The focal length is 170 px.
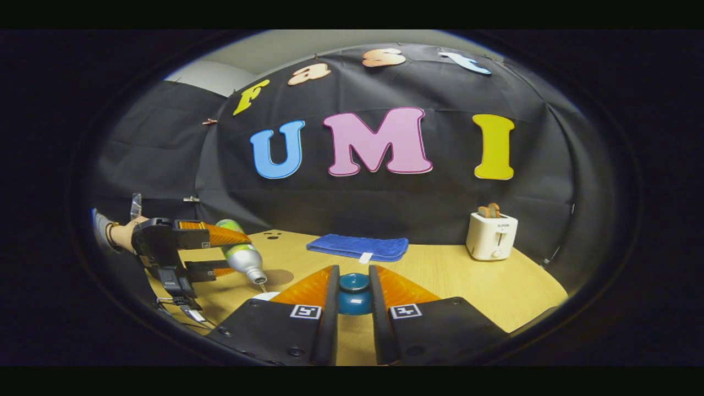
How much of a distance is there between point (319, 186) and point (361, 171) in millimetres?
178

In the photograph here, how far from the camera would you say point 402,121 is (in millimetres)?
420

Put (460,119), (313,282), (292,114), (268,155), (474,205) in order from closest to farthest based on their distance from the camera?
(313,282), (460,119), (474,205), (292,114), (268,155)

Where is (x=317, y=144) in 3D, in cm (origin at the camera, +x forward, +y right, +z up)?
(55.6, -12.9, 27.8)

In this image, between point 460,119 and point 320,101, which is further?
point 320,101

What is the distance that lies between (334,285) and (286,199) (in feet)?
2.221

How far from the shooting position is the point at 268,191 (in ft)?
2.392

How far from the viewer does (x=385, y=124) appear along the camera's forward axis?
44.5 cm

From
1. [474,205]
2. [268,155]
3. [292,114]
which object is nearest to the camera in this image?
[474,205]

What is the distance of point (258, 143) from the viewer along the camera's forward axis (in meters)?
0.636

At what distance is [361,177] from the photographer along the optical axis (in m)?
0.553

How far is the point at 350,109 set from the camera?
45.8 cm

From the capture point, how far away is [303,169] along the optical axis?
24.35 inches

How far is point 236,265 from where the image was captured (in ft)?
0.638

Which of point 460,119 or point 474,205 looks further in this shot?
point 474,205

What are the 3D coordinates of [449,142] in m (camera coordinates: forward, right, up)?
(0.390, 0.292, 0.233)

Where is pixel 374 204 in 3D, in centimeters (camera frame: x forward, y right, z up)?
(57.6, 7.6, 2.5)

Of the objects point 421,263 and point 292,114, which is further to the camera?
point 292,114

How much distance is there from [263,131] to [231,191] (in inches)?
16.02

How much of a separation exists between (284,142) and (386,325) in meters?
0.725

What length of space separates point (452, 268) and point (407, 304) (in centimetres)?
38.2

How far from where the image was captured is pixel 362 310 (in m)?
0.101

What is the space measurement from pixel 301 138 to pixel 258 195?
1.371ft
